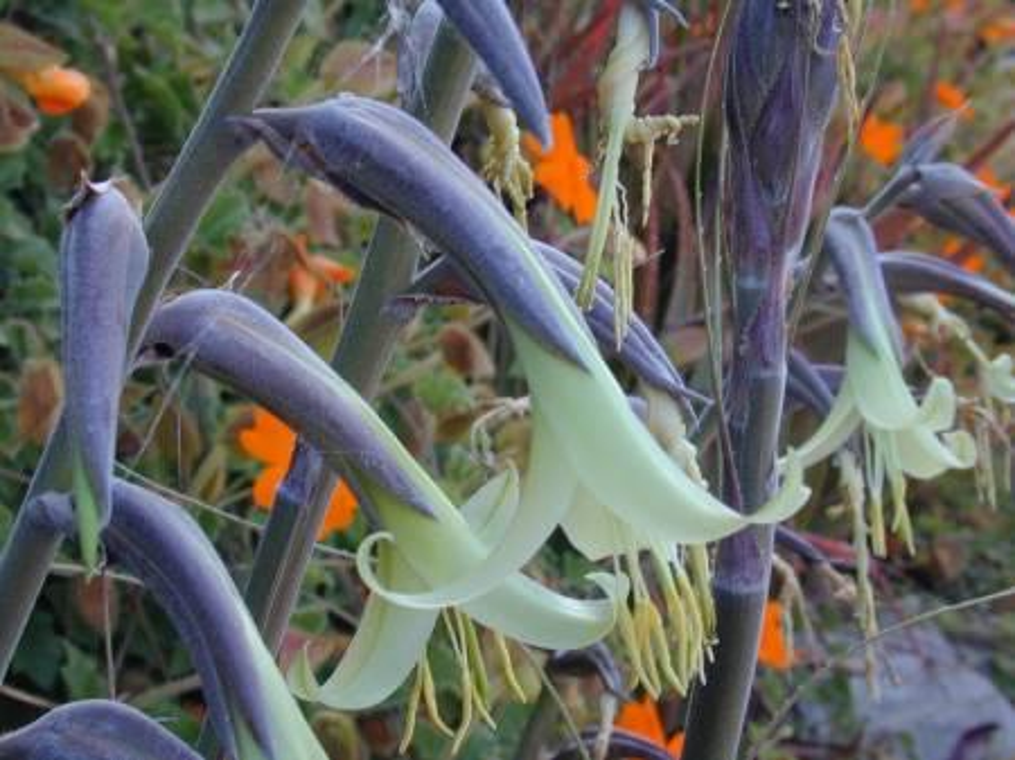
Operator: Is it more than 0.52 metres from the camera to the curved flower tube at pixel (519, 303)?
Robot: no
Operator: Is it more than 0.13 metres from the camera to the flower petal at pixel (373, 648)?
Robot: yes
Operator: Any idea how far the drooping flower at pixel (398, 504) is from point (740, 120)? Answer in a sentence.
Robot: The real-world distance between the drooping flower at pixel (398, 504) and point (740, 120) is approximately 0.071 metres.
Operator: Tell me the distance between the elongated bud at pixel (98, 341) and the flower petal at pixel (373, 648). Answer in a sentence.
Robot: The Euclidean distance from the elongated bud at pixel (98, 341) to the flower petal at pixel (373, 648) measures 0.048 metres.
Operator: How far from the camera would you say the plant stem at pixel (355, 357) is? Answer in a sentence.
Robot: Measured from the camera, the plant stem at pixel (355, 357) is 0.302 metres away.
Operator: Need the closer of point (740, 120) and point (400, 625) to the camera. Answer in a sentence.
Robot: Looking at point (740, 120) and point (400, 625), the camera sits closer to point (400, 625).
